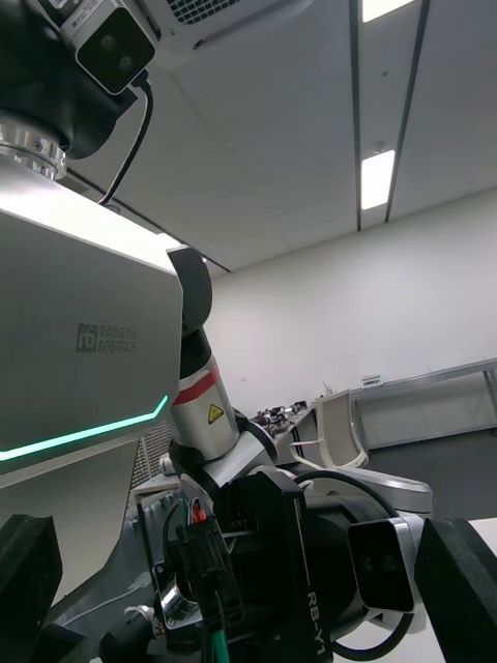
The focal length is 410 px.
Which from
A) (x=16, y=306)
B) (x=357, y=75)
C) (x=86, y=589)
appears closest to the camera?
(x=16, y=306)

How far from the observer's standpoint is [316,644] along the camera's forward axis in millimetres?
223

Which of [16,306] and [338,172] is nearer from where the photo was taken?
[16,306]

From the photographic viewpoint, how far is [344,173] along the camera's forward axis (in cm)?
375.0

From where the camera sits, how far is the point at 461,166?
4042mm

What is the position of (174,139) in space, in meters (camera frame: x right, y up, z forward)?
(-0.484, 1.371, 2.872)

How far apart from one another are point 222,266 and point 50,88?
547.0cm

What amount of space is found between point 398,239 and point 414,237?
192mm

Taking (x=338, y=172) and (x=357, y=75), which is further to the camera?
(x=338, y=172)

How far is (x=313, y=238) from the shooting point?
522.2cm

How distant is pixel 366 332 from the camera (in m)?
5.06

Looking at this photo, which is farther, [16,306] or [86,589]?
[86,589]

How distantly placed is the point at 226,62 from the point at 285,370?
378.8 centimetres

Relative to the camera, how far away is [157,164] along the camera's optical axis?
313.2 centimetres

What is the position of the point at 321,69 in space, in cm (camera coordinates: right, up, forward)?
(48.3, 161.3, 247.4)

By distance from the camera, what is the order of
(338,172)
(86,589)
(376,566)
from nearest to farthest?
1. (376,566)
2. (86,589)
3. (338,172)

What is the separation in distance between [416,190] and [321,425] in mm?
2960

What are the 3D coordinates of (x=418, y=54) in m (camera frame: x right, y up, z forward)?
(1.096, 1.734, 2.505)

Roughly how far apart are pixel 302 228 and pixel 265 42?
8.960 ft

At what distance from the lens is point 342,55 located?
238.6 cm

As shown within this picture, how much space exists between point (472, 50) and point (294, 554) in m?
3.33

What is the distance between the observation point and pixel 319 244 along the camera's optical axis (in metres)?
5.46

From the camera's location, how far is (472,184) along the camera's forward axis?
4.48 m
